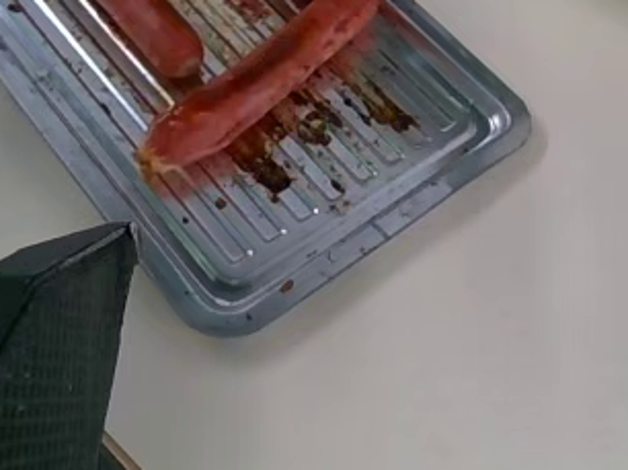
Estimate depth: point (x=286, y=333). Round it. 25 cm
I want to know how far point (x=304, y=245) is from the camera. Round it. 27 cm
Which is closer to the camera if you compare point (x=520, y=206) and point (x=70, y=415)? point (x=70, y=415)
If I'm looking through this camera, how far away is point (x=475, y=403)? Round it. 24 cm
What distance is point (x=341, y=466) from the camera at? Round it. 23 cm
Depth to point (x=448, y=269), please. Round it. 27 cm
